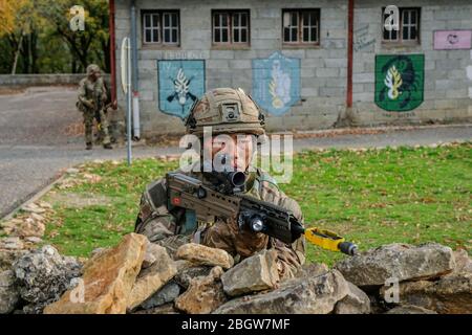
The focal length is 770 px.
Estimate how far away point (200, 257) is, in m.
4.34
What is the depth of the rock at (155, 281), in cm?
414.8
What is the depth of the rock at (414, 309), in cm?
409.0
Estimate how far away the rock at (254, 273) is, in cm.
402.0
